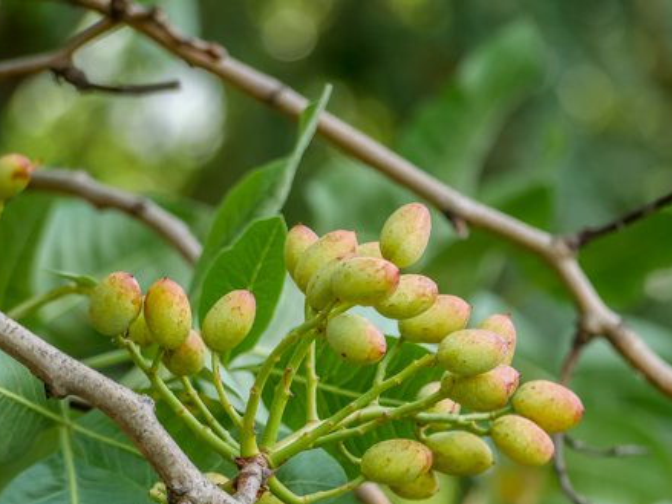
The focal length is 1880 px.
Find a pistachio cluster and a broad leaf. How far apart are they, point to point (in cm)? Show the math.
Pistachio cluster: pixel (360, 342), depth ≈ 48.7 cm
Broad leaf: pixel (257, 193), depth ≈ 58.3 cm
Gap in the image plane ≈ 5.7 cm
Depth gap = 58.3 - 48.7 = 9.6 cm
Distance = sqrt(gap in the image plane^2 + depth gap^2) = sqrt(5.7^2 + 9.6^2) = 11.2 cm
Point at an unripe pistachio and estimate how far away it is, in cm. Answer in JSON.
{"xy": [482, 388], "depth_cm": 49.2}
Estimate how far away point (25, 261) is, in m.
0.722
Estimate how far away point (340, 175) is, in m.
0.860
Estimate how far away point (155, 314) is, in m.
0.489
